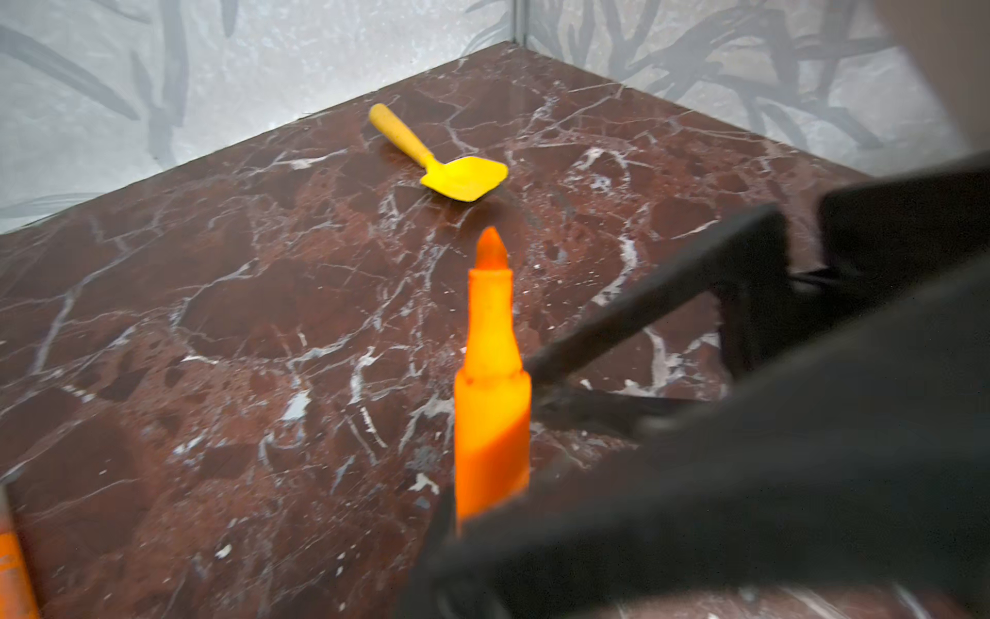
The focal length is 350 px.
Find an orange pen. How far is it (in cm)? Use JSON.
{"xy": [491, 408], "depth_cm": 6.2}
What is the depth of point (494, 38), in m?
0.656
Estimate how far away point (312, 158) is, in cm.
41.1
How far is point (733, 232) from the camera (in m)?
0.086
